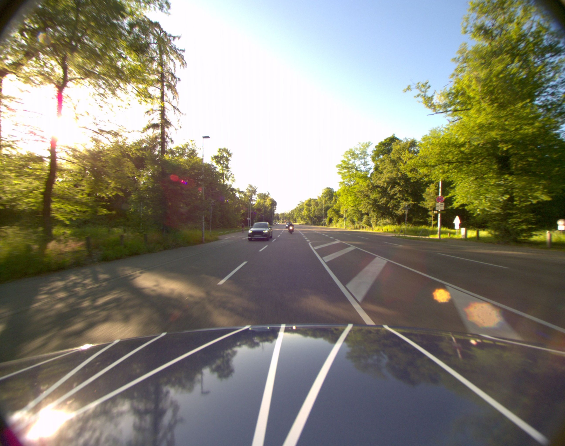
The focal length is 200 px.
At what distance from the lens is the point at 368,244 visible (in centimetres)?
1407

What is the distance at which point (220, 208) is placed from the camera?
120 feet

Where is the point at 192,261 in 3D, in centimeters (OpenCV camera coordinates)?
(-404, 161, 882)

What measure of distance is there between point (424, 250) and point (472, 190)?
8353mm

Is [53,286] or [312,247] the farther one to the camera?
[312,247]

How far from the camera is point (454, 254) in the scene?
32.0ft

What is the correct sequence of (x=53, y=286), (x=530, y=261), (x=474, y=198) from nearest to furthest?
1. (x=53, y=286)
2. (x=530, y=261)
3. (x=474, y=198)

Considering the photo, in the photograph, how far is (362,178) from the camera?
42.3 meters

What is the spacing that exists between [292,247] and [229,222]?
1464 inches

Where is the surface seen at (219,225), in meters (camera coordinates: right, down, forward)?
(-13.64, -0.05, 42.48)

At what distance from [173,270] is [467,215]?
48970 millimetres

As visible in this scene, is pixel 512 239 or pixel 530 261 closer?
pixel 530 261

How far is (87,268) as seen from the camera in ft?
23.5

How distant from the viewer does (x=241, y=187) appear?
74.3 m

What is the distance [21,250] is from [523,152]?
2144 cm

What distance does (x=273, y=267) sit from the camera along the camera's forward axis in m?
7.58

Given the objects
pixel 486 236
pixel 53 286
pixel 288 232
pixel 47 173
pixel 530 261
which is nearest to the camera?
pixel 53 286

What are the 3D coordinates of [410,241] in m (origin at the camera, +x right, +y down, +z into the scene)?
(10.16, 1.31, 15.82)

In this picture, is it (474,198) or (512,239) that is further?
(474,198)

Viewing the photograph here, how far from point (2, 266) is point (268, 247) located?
34.7ft

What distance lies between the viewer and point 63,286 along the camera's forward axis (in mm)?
5386

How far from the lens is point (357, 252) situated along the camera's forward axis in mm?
10612

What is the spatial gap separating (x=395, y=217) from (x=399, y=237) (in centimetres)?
2040
